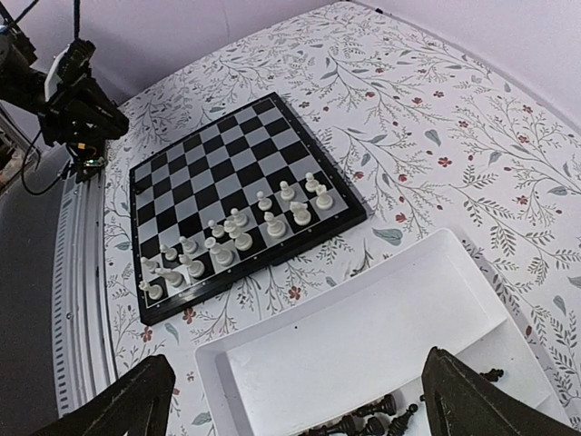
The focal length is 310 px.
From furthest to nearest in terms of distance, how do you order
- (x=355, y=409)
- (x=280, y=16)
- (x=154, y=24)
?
(x=280, y=16)
(x=154, y=24)
(x=355, y=409)

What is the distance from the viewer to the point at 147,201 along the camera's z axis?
1.365ft

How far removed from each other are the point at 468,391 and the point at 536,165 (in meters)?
0.37

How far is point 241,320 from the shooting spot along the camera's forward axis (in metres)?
0.30

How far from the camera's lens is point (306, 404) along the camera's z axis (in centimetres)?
24.2

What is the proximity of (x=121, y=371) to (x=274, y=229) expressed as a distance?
0.829 ft

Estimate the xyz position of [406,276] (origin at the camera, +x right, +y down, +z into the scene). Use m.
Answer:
(0.111, 0.059, 0.284)

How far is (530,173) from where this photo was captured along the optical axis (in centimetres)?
30.2

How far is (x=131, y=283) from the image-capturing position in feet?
1.19

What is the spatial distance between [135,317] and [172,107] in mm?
434

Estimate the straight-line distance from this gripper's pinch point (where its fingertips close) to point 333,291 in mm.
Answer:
181

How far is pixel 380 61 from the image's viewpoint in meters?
0.49

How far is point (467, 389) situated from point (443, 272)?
229mm

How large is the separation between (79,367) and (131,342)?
0.10 m

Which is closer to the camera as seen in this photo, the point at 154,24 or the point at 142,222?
the point at 142,222

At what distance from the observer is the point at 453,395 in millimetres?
75

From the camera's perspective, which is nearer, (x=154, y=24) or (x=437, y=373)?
(x=437, y=373)

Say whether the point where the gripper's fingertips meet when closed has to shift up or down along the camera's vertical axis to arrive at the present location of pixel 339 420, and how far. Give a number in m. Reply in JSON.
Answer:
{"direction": "down", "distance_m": 0.124}

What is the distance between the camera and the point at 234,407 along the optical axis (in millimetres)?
253

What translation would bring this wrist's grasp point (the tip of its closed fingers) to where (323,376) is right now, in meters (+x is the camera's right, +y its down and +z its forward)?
(0.027, 0.092, 0.159)

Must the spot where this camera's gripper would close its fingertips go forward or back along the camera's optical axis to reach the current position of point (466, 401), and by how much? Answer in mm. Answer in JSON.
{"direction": "back", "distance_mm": 26}

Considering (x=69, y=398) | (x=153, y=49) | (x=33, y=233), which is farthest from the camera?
(x=153, y=49)

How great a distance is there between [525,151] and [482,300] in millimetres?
222

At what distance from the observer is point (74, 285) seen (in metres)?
0.39

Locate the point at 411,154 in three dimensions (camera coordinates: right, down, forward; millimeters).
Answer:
(149, -76, 363)

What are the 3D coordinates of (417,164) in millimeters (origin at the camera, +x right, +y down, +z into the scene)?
(152, -62, 353)
